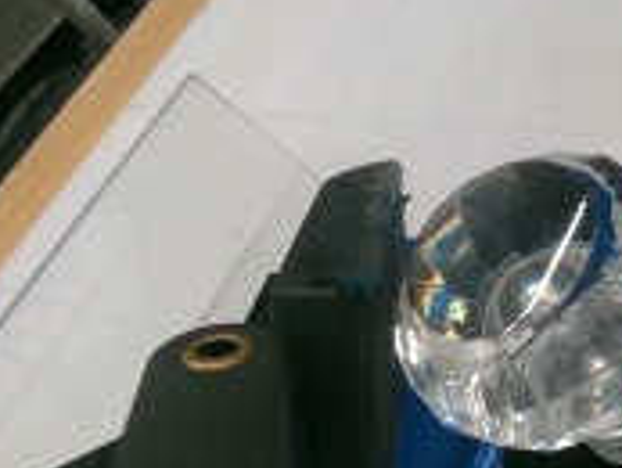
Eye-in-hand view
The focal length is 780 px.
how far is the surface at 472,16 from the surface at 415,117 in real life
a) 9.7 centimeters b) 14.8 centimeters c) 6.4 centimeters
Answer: c
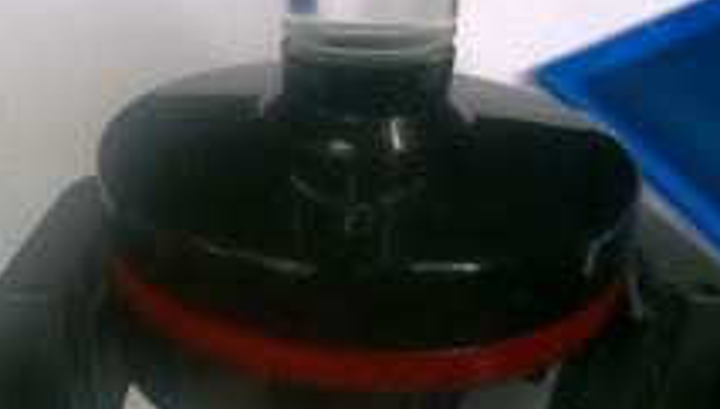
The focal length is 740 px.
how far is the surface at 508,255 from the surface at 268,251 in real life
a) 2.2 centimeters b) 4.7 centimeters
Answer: a
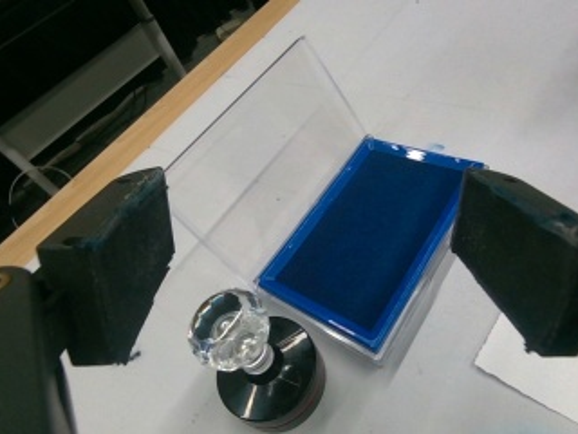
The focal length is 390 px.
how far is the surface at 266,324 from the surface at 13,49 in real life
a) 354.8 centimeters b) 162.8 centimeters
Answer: b
